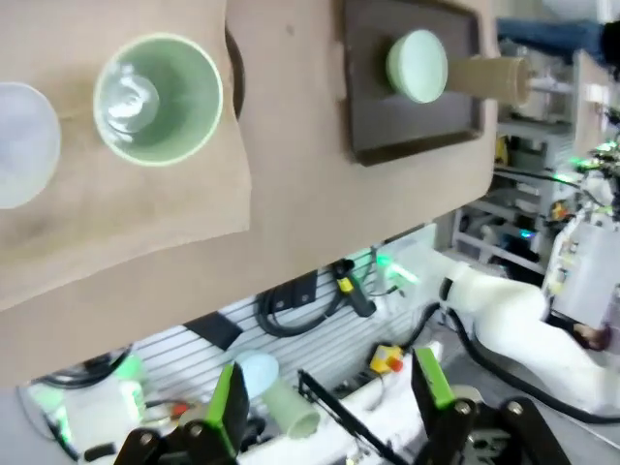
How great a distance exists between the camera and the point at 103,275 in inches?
14.71

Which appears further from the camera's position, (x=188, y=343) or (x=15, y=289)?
(x=188, y=343)

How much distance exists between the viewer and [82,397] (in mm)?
462

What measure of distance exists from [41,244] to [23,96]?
15.7 cm

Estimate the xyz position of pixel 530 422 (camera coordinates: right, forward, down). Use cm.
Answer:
(6.3, 7.5, 5.1)

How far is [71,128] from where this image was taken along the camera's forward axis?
28.0 cm

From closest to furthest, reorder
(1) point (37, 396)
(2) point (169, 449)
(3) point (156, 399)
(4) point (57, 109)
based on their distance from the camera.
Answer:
(2) point (169, 449), (4) point (57, 109), (1) point (37, 396), (3) point (156, 399)

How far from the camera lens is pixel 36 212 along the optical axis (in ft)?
0.94

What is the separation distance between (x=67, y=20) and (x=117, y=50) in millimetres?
65

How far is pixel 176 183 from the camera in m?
0.39

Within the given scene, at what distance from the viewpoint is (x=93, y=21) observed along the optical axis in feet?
0.81

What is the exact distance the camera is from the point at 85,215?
32.6cm

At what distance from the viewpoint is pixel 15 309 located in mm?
303

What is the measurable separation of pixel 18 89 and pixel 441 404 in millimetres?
375

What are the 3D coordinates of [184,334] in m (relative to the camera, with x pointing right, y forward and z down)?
(-0.241, 0.661, 0.190)

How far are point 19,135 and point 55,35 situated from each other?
0.10 m

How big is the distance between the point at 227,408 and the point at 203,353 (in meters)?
0.65

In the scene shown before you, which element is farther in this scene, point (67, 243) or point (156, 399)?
point (156, 399)

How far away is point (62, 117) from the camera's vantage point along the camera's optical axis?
26.9cm

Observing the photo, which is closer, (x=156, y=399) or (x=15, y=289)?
(x=15, y=289)

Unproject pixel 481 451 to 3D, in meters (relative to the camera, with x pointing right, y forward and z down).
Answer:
(0.051, 0.080, 0.061)

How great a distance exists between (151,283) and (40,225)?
0.17 meters

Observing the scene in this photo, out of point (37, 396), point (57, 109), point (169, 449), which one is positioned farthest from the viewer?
point (37, 396)
